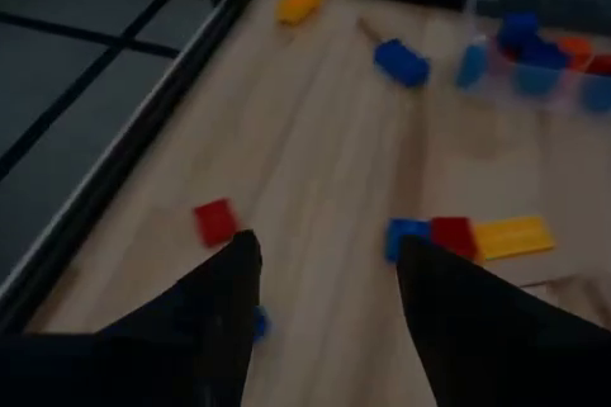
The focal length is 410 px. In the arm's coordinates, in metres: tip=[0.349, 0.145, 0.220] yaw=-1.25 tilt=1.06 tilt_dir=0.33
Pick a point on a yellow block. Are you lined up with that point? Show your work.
Yellow block: at (515, 236)
Where the gripper would land if it went straight down: below the image
Error right in the image: about 0.167 m
Error up in the image: about 0.131 m
Image right, in the arm's axes = (cos(yaw), sin(yaw)) = (cos(-1.25), sin(-1.25)) = (0.315, -0.949)
Image up, in the arm's axes = (-sin(yaw), cos(yaw)) = (0.949, 0.315)
Move = error right * image right + error up * image up = 0.167 * (0.315, -0.949) + 0.131 * (0.949, 0.315) = (0.177, -0.117) m
Target = tip + move = (0.349, 0.145) + (0.177, -0.117) = (0.526, 0.028) m
Length of the move = sqrt(0.177^2 + (-0.117)^2) = 0.212 m
Lined up (within 0.02 m)? 0.212 >= 0.02, so no
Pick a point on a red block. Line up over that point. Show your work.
Red block: at (216, 221)
Where the gripper would land if it went straight down: below the image
Error right in the image: about -0.083 m
Error up in the image: about 0.144 m
Image right, in the arm's axes = (cos(yaw), sin(yaw)) = (cos(-1.25), sin(-1.25)) = (0.315, -0.949)
Image up, in the arm's axes = (-sin(yaw), cos(yaw)) = (0.949, 0.315)
Move = error right * image right + error up * image up = -0.083 * (0.315, -0.949) + 0.144 * (0.949, 0.315) = (0.111, 0.124) m
Target = tip + move = (0.349, 0.145) + (0.111, 0.124) = (0.460, 0.269) m
Length of the move = sqrt(0.111^2 + 0.124^2) = 0.166 m
Lined up before the move (within 0.02 m)? 0.166 >= 0.02, so no
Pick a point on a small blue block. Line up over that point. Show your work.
Small blue block: at (402, 64)
Where the gripper would land if it went straight down: below the image
Error right in the image: about 0.107 m
Error up in the image: about 0.357 m
Image right, in the arm's axes = (cos(yaw), sin(yaw)) = (cos(-1.25), sin(-1.25)) = (0.315, -0.949)
Image up, in the arm's axes = (-sin(yaw), cos(yaw)) = (0.949, 0.315)
Move = error right * image right + error up * image up = 0.107 * (0.315, -0.949) + 0.357 * (0.949, 0.315) = (0.372, 0.011) m
Target = tip + move = (0.349, 0.145) + (0.372, 0.011) = (0.721, 0.156) m
Length of the move = sqrt(0.372^2 + 0.011^2) = 0.372 m
Lined up before the move (within 0.02 m)? 0.372 >= 0.02, so no
